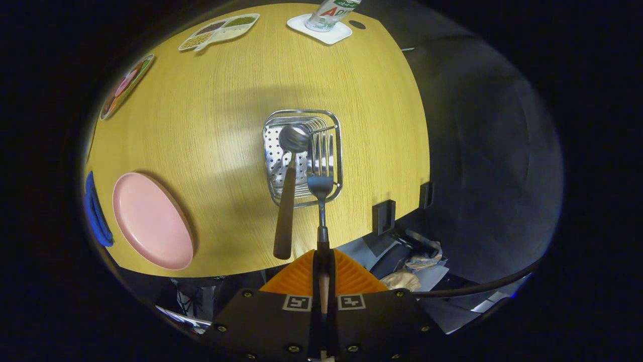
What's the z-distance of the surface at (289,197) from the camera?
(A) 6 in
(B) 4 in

A

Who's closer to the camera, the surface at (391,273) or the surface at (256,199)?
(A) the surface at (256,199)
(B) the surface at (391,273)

A

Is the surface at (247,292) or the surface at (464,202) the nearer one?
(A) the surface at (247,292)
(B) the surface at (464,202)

A

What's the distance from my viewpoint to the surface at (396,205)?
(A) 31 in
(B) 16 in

B

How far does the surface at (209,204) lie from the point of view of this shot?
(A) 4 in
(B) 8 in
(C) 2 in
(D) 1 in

B

